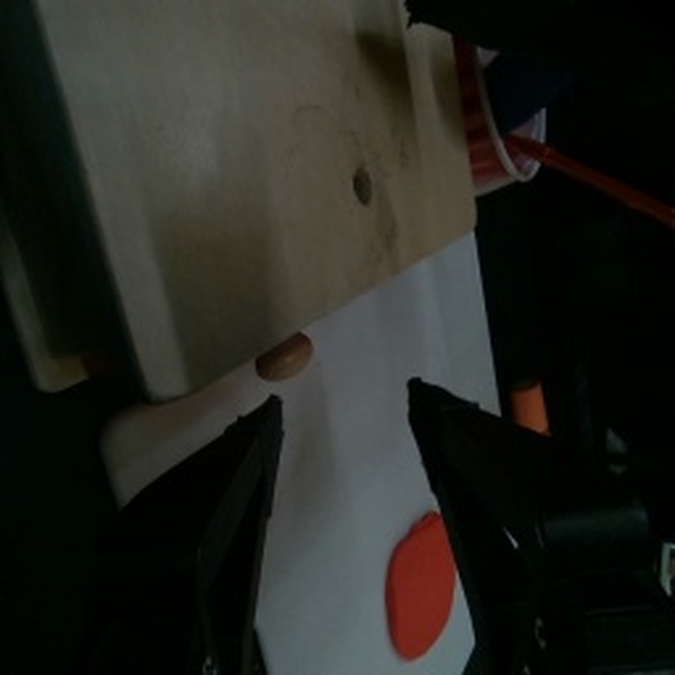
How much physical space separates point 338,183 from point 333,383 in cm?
12.8

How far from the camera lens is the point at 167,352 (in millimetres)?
74

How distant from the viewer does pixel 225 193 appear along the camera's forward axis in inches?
3.28

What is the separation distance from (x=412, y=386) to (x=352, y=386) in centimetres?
9.7

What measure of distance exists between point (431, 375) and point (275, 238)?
22.3cm

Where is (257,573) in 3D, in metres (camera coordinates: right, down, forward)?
(-0.021, 0.046, 0.108)

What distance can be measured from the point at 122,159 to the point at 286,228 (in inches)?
1.39

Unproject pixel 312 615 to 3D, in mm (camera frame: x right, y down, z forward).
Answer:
(-13, 105, 207)

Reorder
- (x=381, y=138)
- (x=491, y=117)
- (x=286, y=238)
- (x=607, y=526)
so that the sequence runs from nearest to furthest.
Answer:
(x=607, y=526) < (x=286, y=238) < (x=381, y=138) < (x=491, y=117)

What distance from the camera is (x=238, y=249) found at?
8.5 centimetres

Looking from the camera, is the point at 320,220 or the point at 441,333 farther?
the point at 441,333

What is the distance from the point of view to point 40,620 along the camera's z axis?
0.130 metres

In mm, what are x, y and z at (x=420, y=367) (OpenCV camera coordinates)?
(58, 15, 288)

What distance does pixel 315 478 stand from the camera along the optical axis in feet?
0.700

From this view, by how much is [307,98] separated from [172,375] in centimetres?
6.0

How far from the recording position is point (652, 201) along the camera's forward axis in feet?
0.492

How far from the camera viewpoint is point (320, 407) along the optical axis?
219 mm

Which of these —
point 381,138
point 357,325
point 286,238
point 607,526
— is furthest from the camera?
point 357,325

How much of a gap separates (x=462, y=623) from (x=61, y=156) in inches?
13.12

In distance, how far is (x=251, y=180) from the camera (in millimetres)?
88

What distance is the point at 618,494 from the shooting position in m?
0.074

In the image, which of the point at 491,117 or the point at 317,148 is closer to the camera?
the point at 317,148

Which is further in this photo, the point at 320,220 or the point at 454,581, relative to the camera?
the point at 454,581
